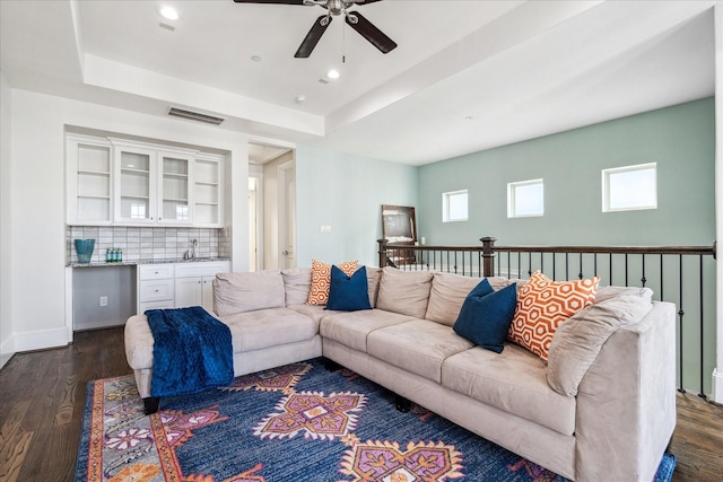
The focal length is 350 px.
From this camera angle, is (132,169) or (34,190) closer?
(34,190)

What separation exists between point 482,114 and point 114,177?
4600mm

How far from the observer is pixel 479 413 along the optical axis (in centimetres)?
179

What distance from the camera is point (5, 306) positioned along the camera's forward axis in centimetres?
332

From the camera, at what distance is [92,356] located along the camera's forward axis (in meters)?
3.46

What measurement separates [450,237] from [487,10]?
4348mm

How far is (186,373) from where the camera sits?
229 cm

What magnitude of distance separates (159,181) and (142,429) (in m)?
3.46

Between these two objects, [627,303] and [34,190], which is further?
[34,190]

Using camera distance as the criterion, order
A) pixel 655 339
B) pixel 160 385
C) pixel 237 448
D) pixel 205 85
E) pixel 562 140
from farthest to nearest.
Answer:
pixel 562 140
pixel 205 85
pixel 160 385
pixel 237 448
pixel 655 339

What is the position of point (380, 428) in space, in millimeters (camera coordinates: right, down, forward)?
(109, 1098, 2055)

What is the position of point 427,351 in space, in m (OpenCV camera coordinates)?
(0.39, 0.66, 2.08)

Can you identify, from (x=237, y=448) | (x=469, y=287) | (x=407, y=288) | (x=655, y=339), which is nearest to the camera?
(x=655, y=339)

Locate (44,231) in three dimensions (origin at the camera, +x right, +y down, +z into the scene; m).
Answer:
(-3.31, -0.09, 3.67)

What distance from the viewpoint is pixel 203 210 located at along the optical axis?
522 cm

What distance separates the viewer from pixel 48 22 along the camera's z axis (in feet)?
8.23

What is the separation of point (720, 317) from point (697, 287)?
7.35 ft

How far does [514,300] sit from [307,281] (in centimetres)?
213

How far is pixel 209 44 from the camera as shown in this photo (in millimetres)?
3195

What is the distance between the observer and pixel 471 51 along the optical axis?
303 cm

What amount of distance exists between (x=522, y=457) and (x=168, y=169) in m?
5.06

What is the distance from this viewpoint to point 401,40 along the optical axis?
124 inches
